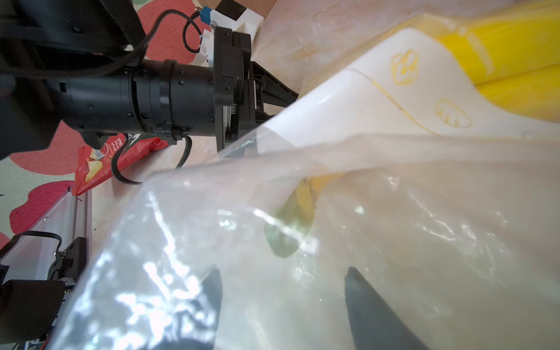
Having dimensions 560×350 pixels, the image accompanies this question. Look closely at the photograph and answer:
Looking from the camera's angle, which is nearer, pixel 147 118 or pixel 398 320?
pixel 398 320

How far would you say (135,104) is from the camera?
141mm

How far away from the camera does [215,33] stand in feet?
0.49

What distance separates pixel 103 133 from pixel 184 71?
0.08 m

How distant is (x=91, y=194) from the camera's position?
409 mm

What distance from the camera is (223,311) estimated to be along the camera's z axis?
0.442 ft

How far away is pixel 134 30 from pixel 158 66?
0.077 feet

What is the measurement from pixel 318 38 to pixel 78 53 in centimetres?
28.7

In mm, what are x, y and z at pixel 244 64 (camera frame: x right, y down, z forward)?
(-30, -79, 159)

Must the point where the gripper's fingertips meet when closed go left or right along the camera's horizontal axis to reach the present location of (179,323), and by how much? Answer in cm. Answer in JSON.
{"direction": "left", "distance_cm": 3.4}

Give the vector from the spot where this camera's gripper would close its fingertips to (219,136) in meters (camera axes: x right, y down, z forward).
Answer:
(-0.051, -0.075, 0.063)

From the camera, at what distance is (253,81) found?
0.17m

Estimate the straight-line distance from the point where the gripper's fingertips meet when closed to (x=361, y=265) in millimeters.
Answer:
75

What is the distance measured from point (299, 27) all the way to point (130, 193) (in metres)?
0.40

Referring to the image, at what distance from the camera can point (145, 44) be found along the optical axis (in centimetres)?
13.5

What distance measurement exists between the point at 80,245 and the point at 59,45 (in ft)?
1.15

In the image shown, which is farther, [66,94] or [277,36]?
[277,36]

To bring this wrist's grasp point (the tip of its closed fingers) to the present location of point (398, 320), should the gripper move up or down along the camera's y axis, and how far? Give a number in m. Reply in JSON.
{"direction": "down", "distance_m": 0.036}

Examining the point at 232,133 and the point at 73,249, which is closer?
the point at 232,133

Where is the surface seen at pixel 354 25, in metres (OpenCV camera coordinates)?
(0.105, -0.192, 0.282)

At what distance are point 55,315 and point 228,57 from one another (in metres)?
0.37

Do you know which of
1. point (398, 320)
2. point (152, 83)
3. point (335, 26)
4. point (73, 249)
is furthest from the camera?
point (73, 249)

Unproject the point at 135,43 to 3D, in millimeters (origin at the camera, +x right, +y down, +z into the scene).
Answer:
(-95, -76, 127)

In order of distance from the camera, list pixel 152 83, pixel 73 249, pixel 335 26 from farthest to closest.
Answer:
1. pixel 73 249
2. pixel 335 26
3. pixel 152 83

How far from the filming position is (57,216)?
0.43m

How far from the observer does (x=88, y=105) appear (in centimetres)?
13.3

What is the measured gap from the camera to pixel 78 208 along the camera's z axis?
410 mm
